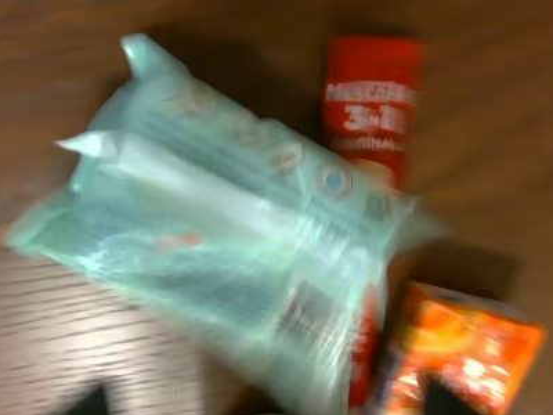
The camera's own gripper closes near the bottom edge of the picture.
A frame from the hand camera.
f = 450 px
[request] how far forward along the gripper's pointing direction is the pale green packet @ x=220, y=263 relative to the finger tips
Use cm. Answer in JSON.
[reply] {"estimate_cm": 6.7}
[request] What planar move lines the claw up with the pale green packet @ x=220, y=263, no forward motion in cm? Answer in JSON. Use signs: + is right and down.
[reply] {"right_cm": -1.3, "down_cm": -0.2}
